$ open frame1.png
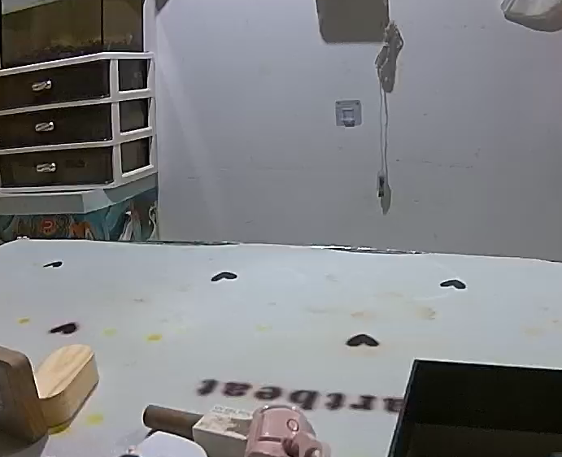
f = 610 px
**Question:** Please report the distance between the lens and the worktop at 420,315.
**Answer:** ~0.56 metres

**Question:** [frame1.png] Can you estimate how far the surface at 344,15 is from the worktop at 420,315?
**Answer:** ~0.86 metres

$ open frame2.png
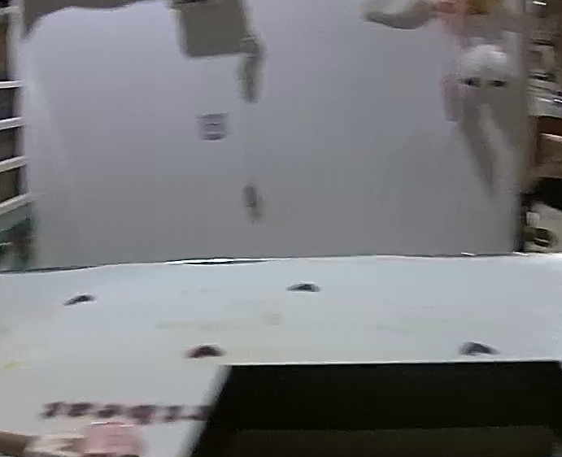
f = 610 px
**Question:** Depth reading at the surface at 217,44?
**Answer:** ~1.25 metres

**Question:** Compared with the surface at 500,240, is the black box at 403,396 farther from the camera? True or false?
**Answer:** False

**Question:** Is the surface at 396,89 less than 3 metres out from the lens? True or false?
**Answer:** True

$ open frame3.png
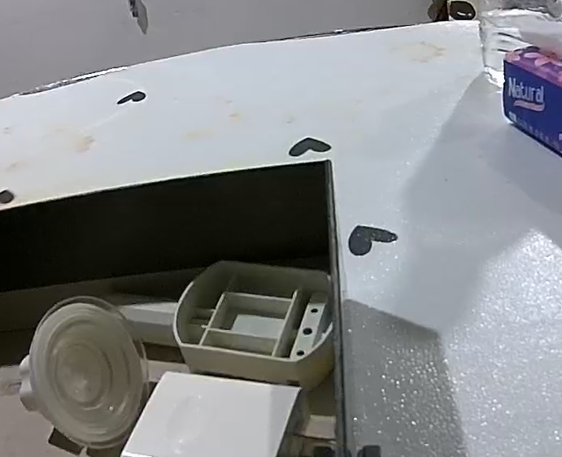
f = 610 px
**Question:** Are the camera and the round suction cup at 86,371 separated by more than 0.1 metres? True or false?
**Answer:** True

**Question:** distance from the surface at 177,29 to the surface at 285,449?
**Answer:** ~1.10 metres

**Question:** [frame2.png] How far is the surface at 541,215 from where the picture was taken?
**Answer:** ~1.20 metres

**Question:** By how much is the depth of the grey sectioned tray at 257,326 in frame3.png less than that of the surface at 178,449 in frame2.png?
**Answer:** 0.14 metres

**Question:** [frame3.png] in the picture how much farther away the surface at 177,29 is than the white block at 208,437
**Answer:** ~0.97 metres

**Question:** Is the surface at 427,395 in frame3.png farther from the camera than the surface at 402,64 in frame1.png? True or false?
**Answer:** False

